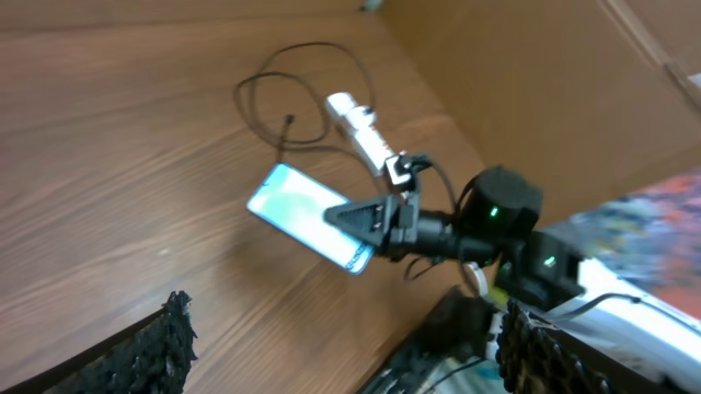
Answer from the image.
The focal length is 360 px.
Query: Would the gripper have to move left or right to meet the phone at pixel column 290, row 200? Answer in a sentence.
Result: The phone at pixel column 290, row 200 lies to the gripper's left.
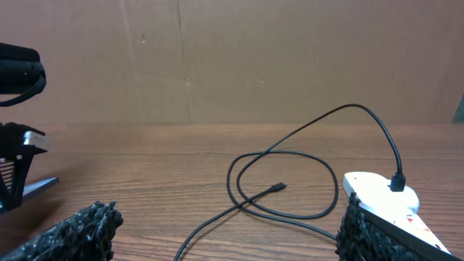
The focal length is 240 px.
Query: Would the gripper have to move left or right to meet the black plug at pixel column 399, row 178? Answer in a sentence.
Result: The black plug at pixel column 399, row 178 lies to the gripper's right.
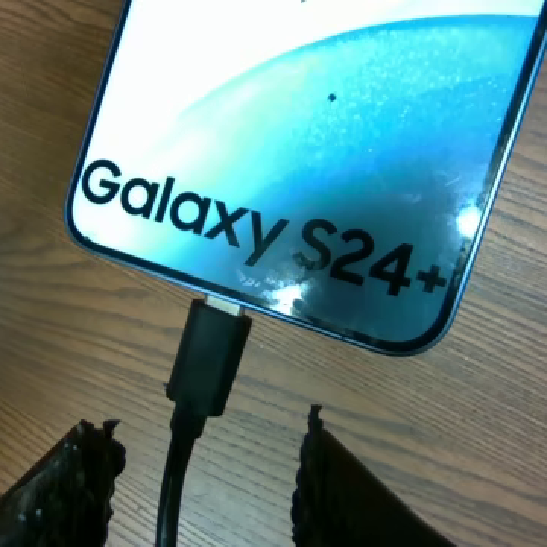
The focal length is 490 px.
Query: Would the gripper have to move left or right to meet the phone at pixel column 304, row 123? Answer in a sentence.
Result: The phone at pixel column 304, row 123 lies to the gripper's right.
